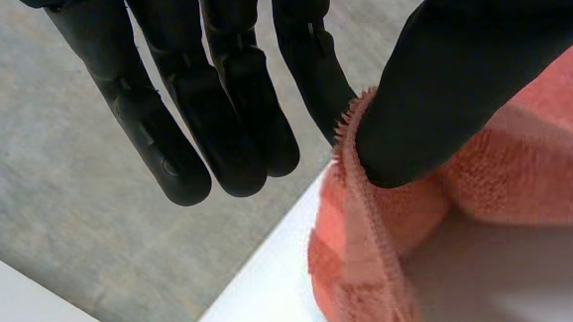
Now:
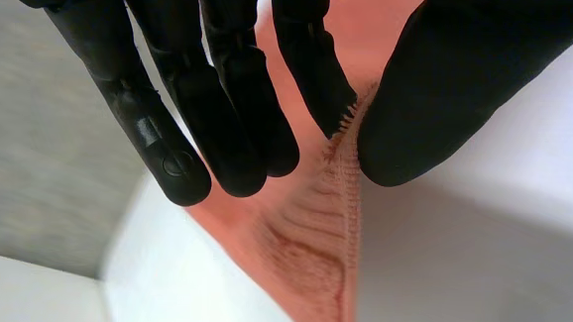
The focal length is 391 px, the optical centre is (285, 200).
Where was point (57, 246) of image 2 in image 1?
[140, 315]
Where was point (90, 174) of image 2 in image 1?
[191, 252]
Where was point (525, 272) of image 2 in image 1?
out of view
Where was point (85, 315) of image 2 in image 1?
out of view
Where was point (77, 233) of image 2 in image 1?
[163, 307]
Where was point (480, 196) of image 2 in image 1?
out of view
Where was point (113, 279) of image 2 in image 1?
out of view
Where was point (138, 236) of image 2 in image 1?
out of view
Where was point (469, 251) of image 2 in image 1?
out of view
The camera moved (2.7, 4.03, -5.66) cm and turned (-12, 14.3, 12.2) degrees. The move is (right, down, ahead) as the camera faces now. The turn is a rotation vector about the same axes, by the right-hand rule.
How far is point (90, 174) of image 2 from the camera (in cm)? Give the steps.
In image 1: (191, 252)
Lens distortion: small
Corrected for the turn = (191, 252) rotated by (12, -14.3, -12.2) degrees = (87, 202)
Disparity in y = 202 − 174 = 28 px
Pixels from centre = 202 − 200 = 2 px
Depth = (focal length × move down − pixels from centre × move ahead) / disparity = (391 × 4.03 − 2 × (-5.66)) / 28 = (1575.73 − (-11.32)) / 28 = 1587.05 / 28 = 56.7 cm
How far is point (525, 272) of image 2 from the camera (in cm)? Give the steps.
In image 1: out of view, so can't triangulate
Depth by eye ≈ 16.0 cm
